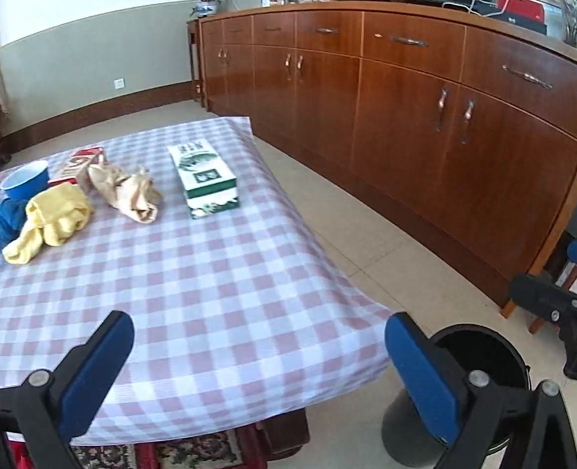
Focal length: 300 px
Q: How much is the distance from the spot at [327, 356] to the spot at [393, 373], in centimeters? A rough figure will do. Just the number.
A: 54
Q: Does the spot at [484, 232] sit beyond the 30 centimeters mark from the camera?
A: yes
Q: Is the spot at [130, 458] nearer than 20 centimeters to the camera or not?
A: no
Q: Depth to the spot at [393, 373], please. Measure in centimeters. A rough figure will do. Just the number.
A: 63
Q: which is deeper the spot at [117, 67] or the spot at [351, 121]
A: spot at [117, 67]
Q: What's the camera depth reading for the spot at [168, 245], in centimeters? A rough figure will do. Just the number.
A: 27
